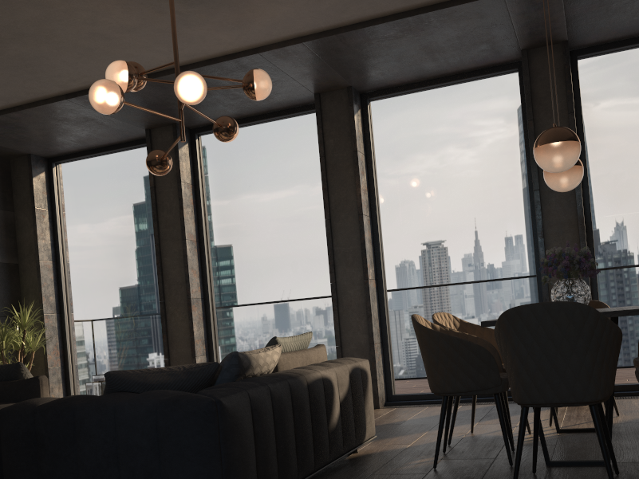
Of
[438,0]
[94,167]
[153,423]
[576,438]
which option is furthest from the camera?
[94,167]

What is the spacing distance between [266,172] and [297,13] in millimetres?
2295

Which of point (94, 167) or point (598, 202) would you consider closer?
point (598, 202)

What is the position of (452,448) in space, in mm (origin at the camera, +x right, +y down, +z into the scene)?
(813, 1272, 4177)

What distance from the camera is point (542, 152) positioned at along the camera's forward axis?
145 inches

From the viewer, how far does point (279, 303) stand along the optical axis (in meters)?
7.15

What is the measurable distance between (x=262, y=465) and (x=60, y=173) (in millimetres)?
6281

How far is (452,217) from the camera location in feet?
21.5

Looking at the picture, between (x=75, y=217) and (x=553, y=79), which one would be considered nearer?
(x=553, y=79)

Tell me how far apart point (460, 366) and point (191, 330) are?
410cm

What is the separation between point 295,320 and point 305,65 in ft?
8.08

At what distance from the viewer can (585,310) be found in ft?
9.41

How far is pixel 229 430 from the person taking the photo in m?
2.71

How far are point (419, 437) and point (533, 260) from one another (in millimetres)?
2321

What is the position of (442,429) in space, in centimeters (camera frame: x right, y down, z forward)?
(66, 101, 367)

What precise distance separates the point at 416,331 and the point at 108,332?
508cm

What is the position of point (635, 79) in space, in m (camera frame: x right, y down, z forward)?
(2.67, -1.35, 6.08)

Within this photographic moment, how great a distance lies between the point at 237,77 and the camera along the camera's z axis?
628cm

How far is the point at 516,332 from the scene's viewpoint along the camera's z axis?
2991 mm

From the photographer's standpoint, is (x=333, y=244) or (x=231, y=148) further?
(x=231, y=148)

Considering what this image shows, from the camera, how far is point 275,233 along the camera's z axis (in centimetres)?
723

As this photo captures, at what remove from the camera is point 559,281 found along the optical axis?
13.0 feet

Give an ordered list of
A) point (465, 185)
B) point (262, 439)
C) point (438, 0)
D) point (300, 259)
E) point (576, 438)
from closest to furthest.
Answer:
point (262, 439)
point (576, 438)
point (438, 0)
point (465, 185)
point (300, 259)
